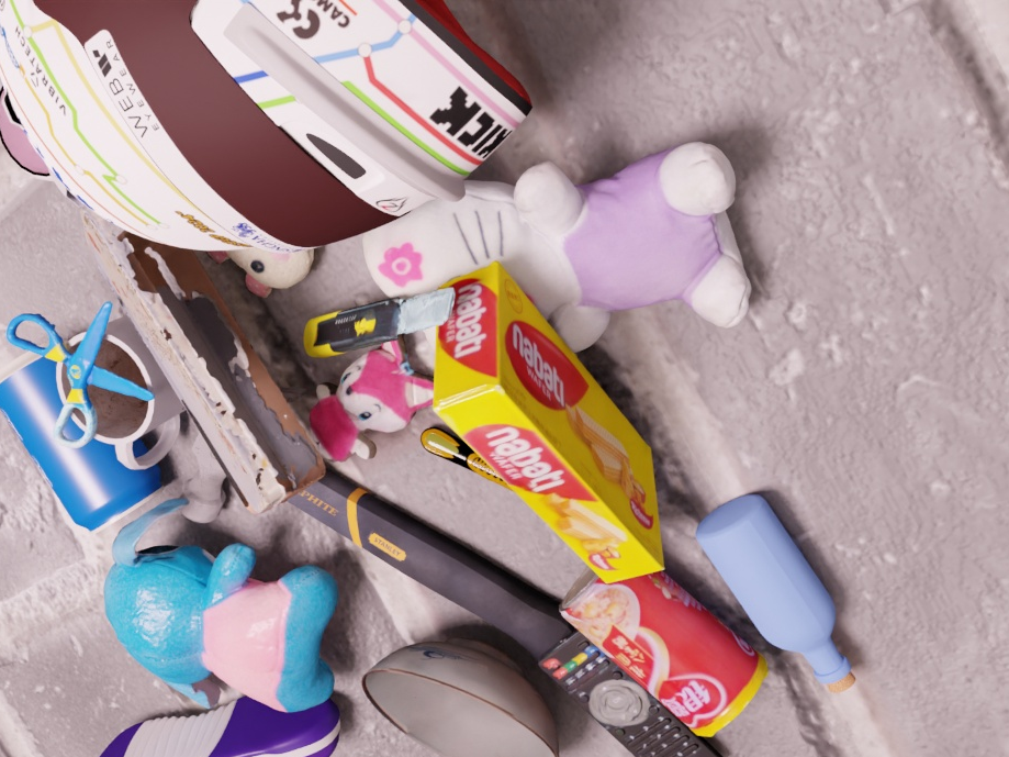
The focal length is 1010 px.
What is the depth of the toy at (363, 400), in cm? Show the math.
Opposite edges: (328, 457), (429, 379)
Real size ≈ 8.8 cm
Size in the image = √((429 - 328)² + (457 - 379)²) = 128 px
Depth = focal length × real size / size in the image = 1010 × 8.8 / 128 = 69.4 cm
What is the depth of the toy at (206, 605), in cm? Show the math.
Opposite edges: (105, 577), (333, 692)
Real size ≈ 19.9 cm
Size in the image = √((333 - 105)² + (692 - 577)²) = 255 px
Depth = focal length × real size / size in the image = 1010 × 19.9 / 255 = 78.8 cm
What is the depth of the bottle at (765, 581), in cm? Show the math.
Opposite edges: (720, 505), (846, 689)
Real size ≈ 13.9 cm
Size in the image = √((846 - 720)² + (689 - 505)²) = 223 px
Depth = focal length × real size / size in the image = 1010 × 13.9 / 223 = 63.0 cm
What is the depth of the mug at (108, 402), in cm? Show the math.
Opposite edges: (77, 334), (169, 452)
Real size ≈ 11.1 cm
Size in the image = √((169 - 77)² + (452 - 334)²) = 150 px
Depth = focal length × real size / size in the image = 1010 × 11.1 / 150 = 74.7 cm
